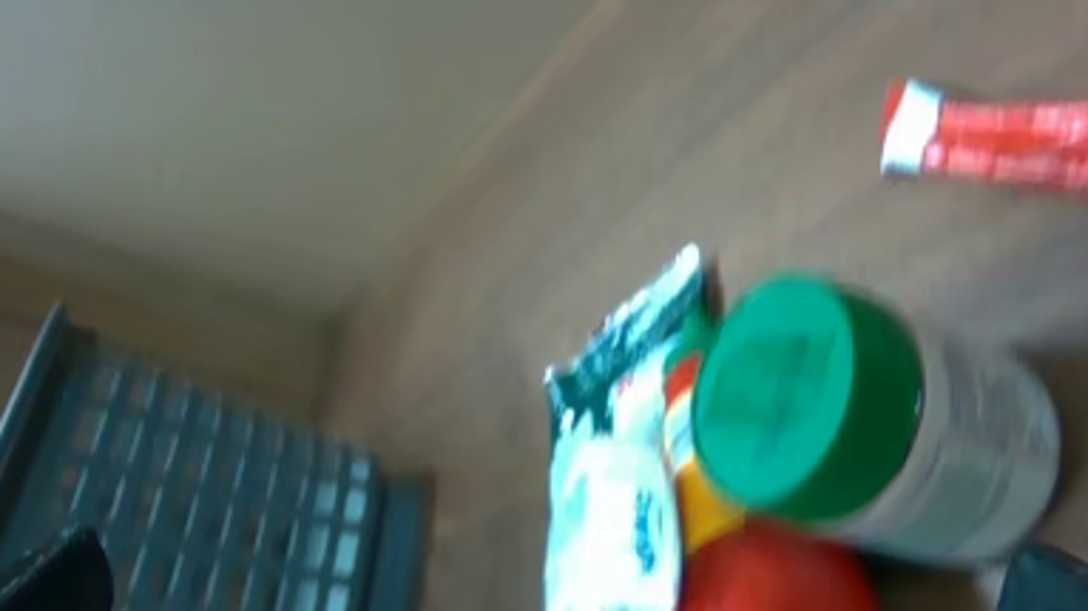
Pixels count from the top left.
(1) Going by the picture, should the cylindrical container at 876,427 be shifted left or right to make it less off-centre?
Solution: left
(2) After a quarter turn to the left, which edge would the jar lid at 811,373 be closer to, the top or bottom?
Solution: top
(3) With pixel x increasing to the right, is the cylindrical container at 876,427's x-coordinate minus the image centre's x negative or positive?
Solution: positive
